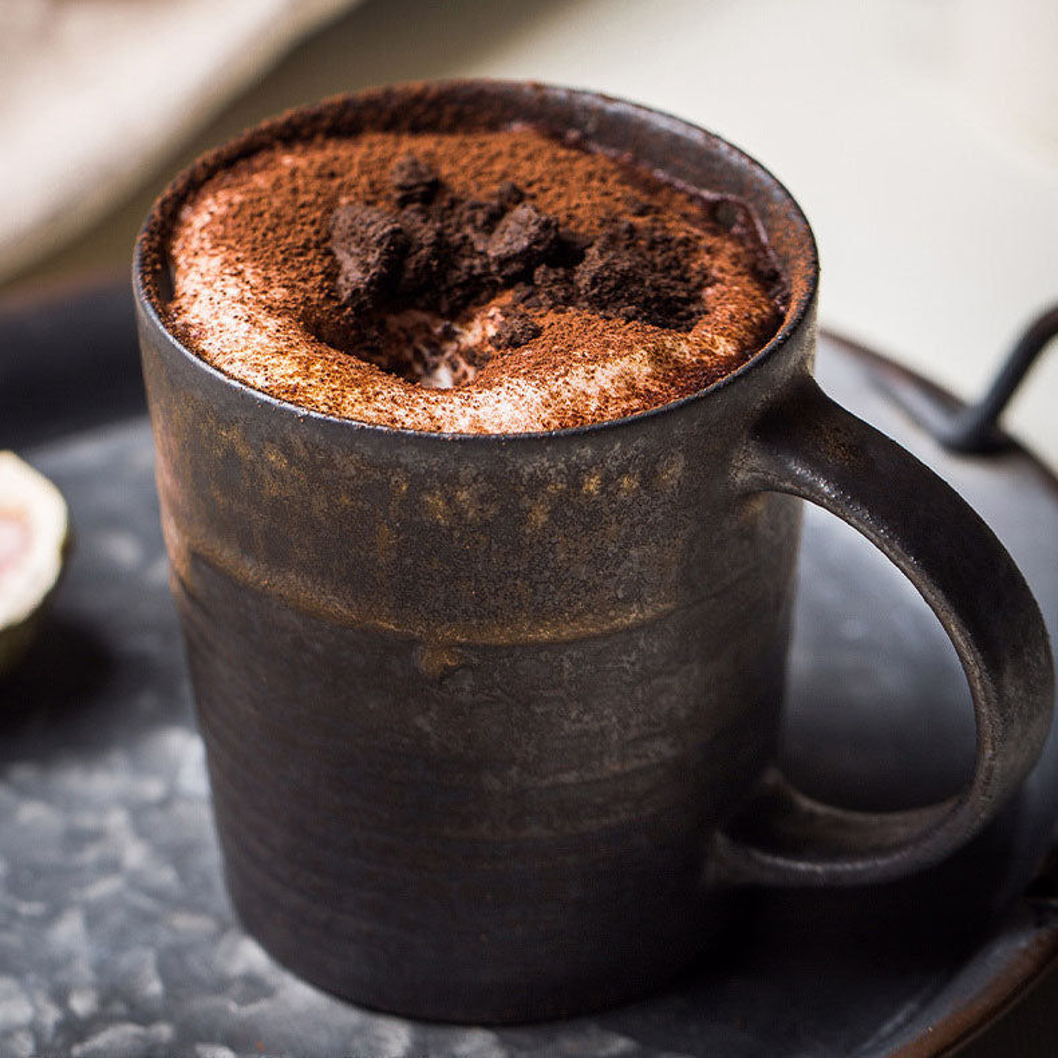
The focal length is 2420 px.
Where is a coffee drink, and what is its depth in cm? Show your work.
Pixel: (466, 281)
Endpoints: (172, 265), (782, 297)
Apparent size = sqrt((782 - 172)^2 + (297 - 265)^2) = 611 px
Real size ≈ 7.7 cm
Distance from the camera = focal length * real size / apparent size = 2420 * 7.7 / 611 = 30.5 cm
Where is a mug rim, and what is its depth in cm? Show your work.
Pixel: (411, 89)
Endpoints: (143, 228), (818, 260)
Apparent size = sqrt((818 - 143)^2 + (260 - 228)^2) = 676 px
Real size ≈ 8.8 cm
Distance from the camera = focal length * real size / apparent size = 2420 * 8.8 / 676 = 31.5 cm
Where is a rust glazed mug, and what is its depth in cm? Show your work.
Pixel: (544, 638)
Endpoints: (189, 658), (1039, 618)
Apparent size = sqrt((1039 - 189)^2 + (658 - 618)^2) = 851 px
Real size ≈ 10.5 cm
Distance from the camera = focal length * real size / apparent size = 2420 * 10.5 / 851 = 29.9 cm
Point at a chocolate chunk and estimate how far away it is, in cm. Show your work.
Pixel: (642, 279)
Endpoints: (584, 256), (703, 306)
Apparent size = sqrt((703 - 584)^2 + (306 - 256)^2) = 129 px
Real size ≈ 1.6 cm
Distance from the camera = focal length * real size / apparent size = 2420 * 1.6 / 129 = 30.0 cm
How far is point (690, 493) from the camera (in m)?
0.282
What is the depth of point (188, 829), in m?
0.363
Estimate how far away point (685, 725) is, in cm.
30.3
